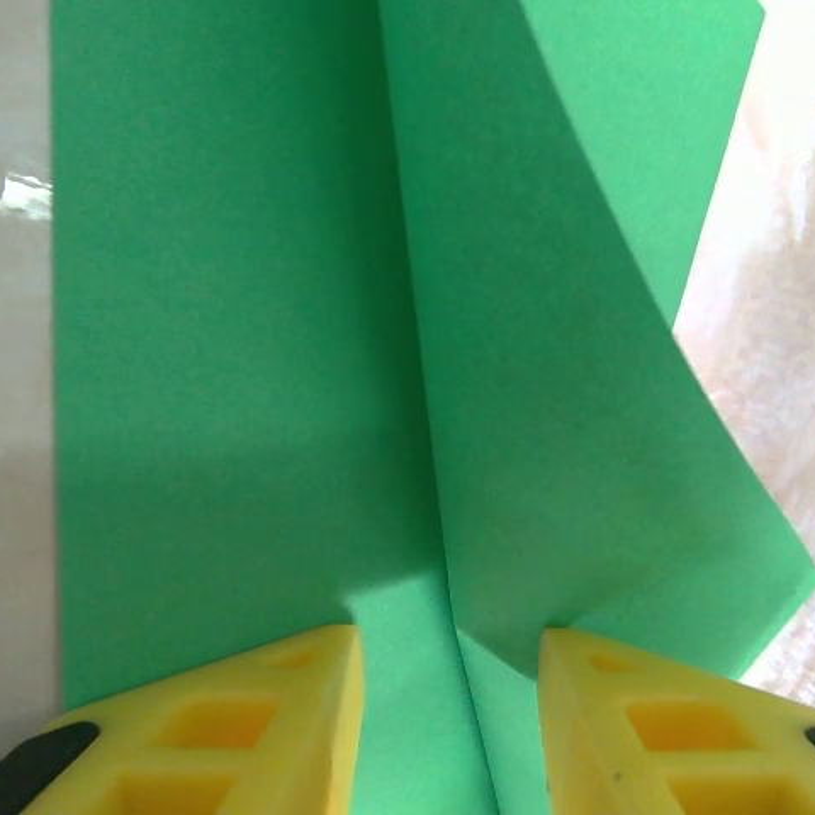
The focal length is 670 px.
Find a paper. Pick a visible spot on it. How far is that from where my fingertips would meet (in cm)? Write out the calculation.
Where the fingertips would meet: at (451, 657), depth: about 9.4 cm
Paper: at (250, 496), depth: about 7.3 cm
Ahead = object depth - fingertip depth = 7.3 - 9.4 = -2.1 cm
Right of the fingertips: about -2.2 cm
Down from the fingertips: about -2.5 cm
Total distance = sqrt(ahead^2 + right^2 + down^2) = sqrt((-2.1)^2 + (-2.2)^2 + (-2.5)^2) = 3.9 cm
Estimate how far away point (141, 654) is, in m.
0.07
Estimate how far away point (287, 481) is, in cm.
7.6
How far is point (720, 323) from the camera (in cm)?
13.3
